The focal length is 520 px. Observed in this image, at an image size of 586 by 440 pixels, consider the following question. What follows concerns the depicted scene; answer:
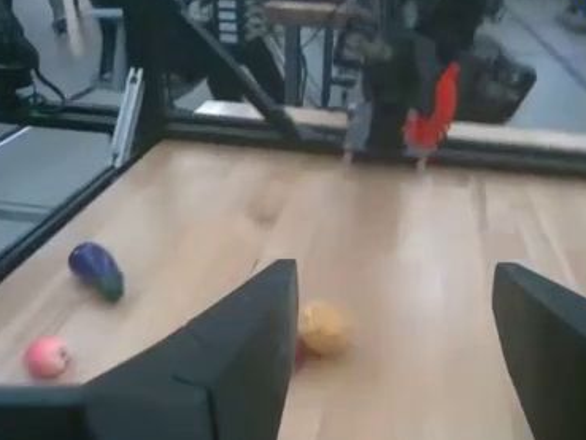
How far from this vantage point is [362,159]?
76.2 centimetres

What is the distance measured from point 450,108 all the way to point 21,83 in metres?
0.72

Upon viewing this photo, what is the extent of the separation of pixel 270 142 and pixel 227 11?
1.48 meters

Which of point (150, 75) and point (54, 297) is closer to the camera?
point (54, 297)

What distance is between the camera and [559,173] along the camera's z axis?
71.3 cm

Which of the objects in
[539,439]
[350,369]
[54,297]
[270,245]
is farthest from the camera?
[270,245]

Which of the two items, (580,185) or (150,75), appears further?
(150,75)

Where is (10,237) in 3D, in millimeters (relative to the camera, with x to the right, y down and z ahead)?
(-306, 19, 591)

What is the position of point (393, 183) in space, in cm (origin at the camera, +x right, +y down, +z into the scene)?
(14.0, -5.1, 69.9)

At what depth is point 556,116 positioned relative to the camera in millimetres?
3287

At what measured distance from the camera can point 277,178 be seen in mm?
713

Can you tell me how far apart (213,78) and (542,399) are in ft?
2.44

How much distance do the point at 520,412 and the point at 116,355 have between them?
0.32m

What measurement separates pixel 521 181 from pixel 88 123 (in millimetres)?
670

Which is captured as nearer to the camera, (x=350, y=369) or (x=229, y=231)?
(x=350, y=369)

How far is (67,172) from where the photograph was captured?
264.8cm

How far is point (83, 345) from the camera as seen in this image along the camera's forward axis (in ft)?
1.46

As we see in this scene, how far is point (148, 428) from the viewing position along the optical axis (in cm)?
5.1

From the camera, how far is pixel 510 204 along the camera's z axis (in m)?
0.65

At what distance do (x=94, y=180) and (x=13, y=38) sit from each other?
281 mm

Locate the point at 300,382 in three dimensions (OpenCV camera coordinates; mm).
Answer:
(8, 128, 408)

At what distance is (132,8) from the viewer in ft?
2.39

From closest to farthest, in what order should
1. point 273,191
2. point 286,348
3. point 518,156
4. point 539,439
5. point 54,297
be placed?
1. point 539,439
2. point 286,348
3. point 54,297
4. point 273,191
5. point 518,156
